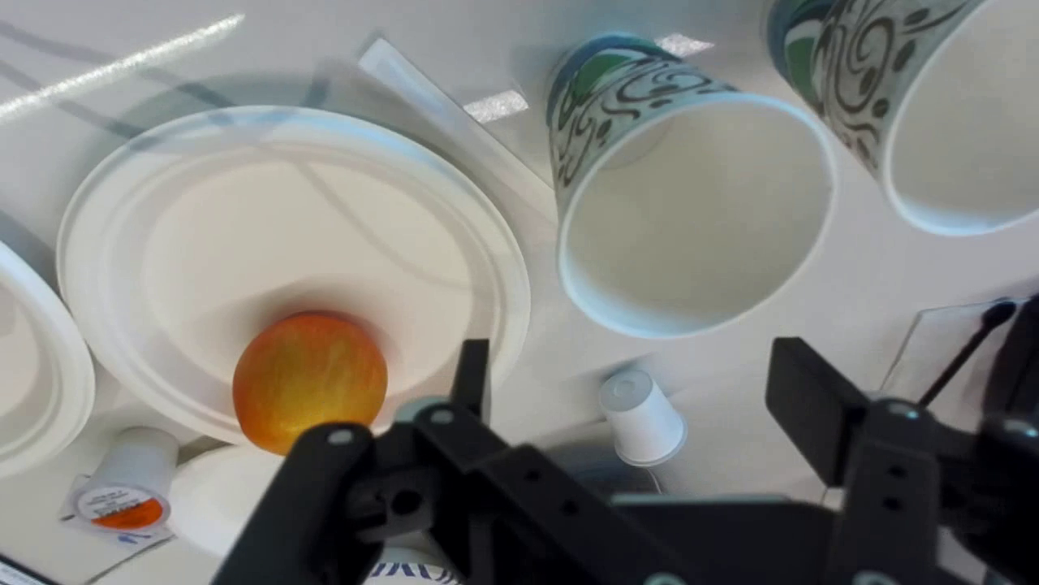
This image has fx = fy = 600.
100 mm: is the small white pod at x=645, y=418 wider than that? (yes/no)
No
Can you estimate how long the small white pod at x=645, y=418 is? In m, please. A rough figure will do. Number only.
0.06
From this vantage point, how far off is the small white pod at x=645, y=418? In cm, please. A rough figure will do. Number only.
37
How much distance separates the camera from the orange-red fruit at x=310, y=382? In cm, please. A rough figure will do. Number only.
29
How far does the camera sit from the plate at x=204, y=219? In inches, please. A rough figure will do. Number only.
11
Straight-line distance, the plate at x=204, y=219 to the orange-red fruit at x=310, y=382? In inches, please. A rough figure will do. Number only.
4
